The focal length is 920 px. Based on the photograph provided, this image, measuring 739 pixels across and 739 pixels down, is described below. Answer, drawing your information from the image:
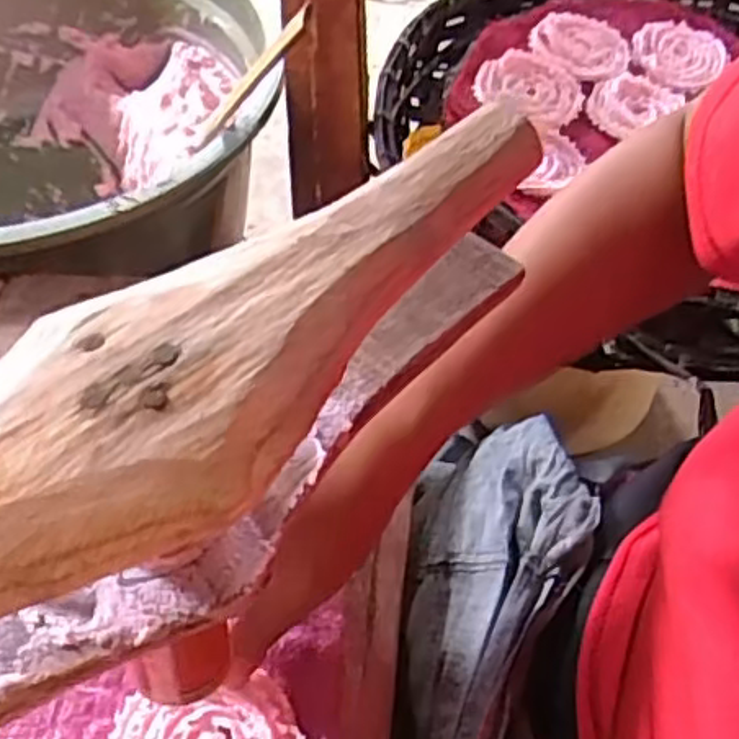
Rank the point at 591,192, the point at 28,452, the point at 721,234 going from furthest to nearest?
the point at 591,192
the point at 721,234
the point at 28,452

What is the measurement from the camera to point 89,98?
35.33 inches

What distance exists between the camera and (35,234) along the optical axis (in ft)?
1.866

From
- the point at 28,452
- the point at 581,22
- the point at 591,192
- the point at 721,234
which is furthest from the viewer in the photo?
the point at 581,22

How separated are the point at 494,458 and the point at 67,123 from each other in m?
0.597

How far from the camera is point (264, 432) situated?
0.673 ft

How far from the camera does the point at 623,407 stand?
2.713 ft

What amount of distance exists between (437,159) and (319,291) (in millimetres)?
63

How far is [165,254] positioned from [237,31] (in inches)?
8.08

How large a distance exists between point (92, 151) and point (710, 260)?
670 millimetres

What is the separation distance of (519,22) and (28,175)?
0.466m

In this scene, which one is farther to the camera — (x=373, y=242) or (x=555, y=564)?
(x=555, y=564)

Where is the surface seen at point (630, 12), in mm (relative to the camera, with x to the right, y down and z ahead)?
(217, -295, 772)

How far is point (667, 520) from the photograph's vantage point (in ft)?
1.235

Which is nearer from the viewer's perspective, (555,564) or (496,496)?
(555,564)

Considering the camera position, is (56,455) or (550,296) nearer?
(56,455)

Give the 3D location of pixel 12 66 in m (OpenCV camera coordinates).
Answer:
(-0.335, -0.283, 0.898)

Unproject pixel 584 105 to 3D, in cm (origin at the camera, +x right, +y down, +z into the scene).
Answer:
(16.0, -19.5, 68.6)

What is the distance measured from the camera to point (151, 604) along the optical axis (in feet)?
0.721

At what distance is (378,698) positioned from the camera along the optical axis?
1.421ft

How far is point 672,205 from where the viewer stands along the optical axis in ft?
1.377

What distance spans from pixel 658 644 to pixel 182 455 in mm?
274

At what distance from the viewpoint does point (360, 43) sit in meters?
0.625
